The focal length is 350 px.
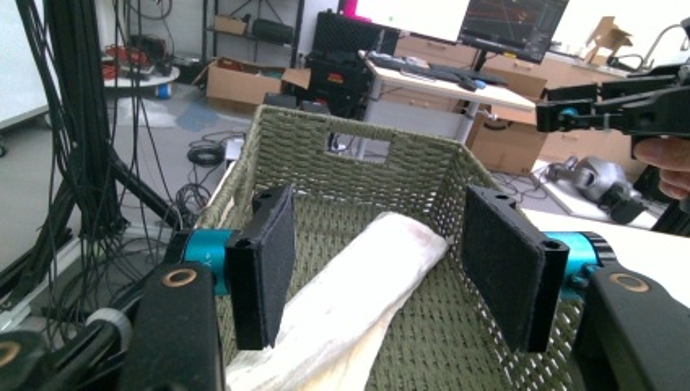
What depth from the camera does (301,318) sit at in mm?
257

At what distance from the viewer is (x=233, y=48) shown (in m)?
3.02

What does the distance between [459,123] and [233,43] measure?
81.27 inches

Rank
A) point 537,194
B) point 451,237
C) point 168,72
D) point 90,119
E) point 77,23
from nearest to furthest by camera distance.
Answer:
point 451,237, point 77,23, point 90,119, point 537,194, point 168,72

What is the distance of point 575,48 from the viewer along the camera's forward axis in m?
2.99

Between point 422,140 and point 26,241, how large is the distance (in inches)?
58.40

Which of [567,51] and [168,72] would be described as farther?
[567,51]

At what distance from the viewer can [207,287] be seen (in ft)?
0.21

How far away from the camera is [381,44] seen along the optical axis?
1.90 meters

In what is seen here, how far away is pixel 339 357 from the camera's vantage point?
243 mm

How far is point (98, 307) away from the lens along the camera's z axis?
3.153 ft

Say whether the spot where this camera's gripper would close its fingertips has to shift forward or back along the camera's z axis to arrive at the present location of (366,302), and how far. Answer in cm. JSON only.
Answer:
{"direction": "forward", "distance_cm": 17.1}

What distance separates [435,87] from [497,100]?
30.4 cm

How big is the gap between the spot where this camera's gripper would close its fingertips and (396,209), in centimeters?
38.7

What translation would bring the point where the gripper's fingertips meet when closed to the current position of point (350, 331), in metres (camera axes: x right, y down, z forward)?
(-0.006, 0.091, 0.139)

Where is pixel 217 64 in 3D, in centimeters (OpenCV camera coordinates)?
(-92.7, -94.7, 256.4)

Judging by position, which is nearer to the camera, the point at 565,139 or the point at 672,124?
the point at 672,124

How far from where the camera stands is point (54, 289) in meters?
0.96

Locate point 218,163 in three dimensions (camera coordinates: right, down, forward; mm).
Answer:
(-676, -163, 1899)

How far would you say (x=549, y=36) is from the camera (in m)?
1.76

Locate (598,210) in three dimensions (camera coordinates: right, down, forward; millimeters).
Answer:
(1666, 111, 2293)

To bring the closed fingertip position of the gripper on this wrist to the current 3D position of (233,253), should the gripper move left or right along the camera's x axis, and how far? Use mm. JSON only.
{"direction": "left", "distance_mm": 34}

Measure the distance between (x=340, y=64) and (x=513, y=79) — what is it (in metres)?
1.28

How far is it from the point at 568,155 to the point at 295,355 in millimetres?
3373

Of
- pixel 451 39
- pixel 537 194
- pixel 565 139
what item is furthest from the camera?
pixel 565 139

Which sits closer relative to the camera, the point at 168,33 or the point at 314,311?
the point at 314,311

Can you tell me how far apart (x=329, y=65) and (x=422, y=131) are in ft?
3.45
